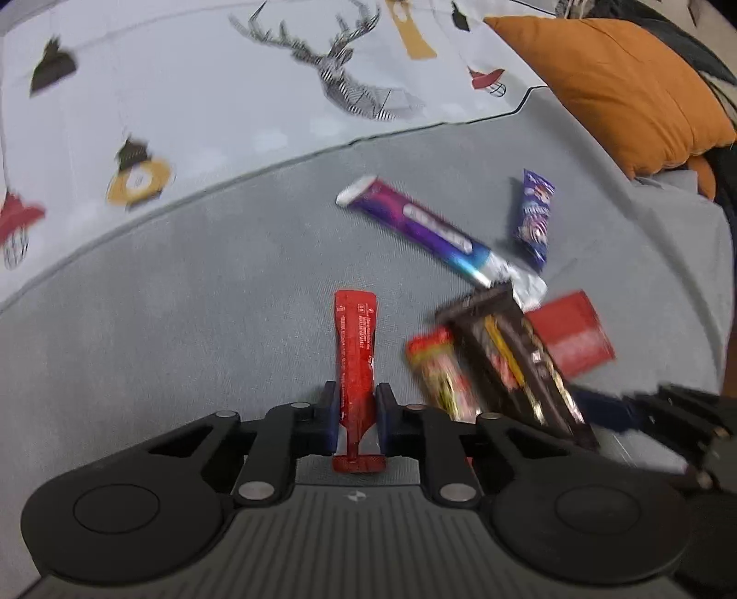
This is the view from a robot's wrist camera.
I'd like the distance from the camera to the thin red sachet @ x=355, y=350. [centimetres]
Looks like 17 cm.

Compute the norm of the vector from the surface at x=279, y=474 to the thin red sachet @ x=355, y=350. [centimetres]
Approximately 11 cm.

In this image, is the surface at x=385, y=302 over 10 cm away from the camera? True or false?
true

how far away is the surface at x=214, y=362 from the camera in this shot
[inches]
It's roughly 7 in from the lens.

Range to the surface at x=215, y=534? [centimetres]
It's about 5 cm away.

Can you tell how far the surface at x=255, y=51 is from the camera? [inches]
I'd estimate 11 in.

